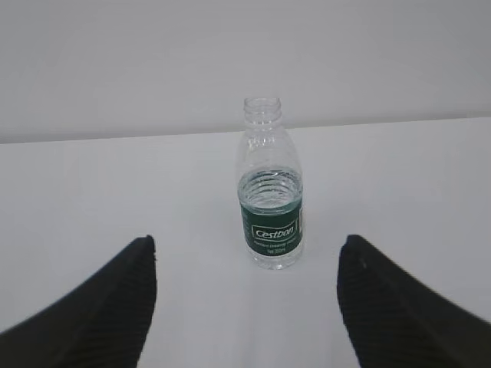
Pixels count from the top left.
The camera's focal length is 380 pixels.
> Relative to the hand, does the bottle fall on the left or right?
Right.
> how far is the bottle in front of gripper along the direction its pointing
About 18.9 centimetres.
